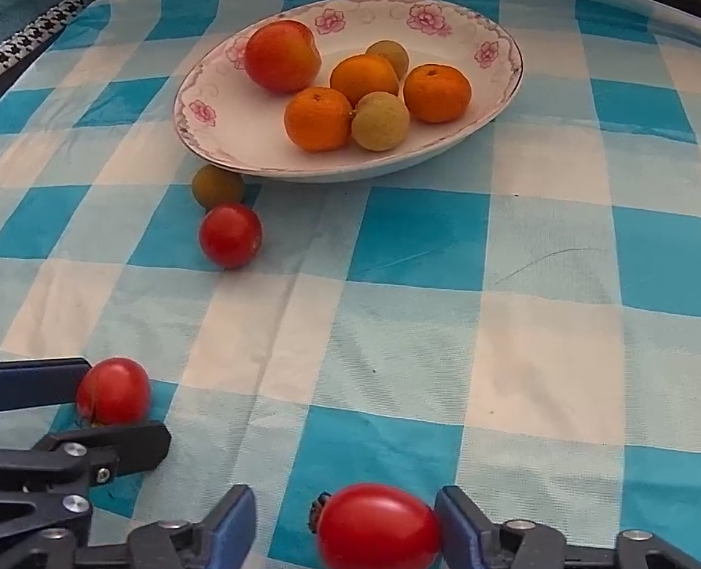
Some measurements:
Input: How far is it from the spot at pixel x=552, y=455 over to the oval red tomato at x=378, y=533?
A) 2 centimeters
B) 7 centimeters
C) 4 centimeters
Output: B) 7 centimeters
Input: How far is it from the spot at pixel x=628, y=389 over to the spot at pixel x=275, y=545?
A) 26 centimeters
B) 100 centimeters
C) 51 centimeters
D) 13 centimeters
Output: D) 13 centimeters
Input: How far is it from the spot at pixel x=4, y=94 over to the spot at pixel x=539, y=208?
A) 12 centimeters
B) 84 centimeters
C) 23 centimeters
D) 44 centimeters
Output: D) 44 centimeters
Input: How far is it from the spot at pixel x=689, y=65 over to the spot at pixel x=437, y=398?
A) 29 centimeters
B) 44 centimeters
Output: A) 29 centimeters
